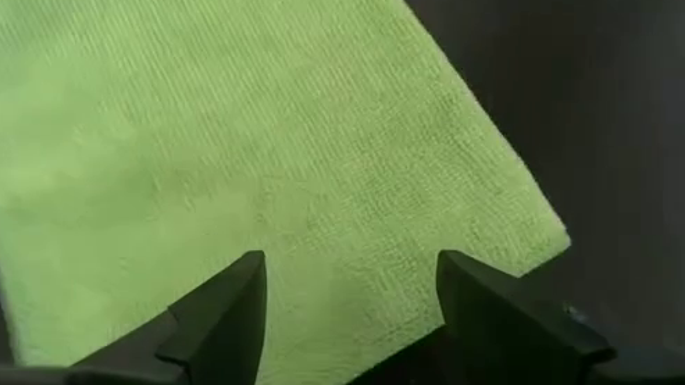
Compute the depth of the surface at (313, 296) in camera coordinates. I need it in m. 0.128 m.
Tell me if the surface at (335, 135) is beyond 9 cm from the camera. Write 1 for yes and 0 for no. 1
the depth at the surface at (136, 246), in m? 0.132 m.
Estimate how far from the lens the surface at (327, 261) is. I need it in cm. 13.1 cm.
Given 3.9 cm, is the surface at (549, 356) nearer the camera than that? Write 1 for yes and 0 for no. 0
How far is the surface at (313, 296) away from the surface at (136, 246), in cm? 5.6 cm.
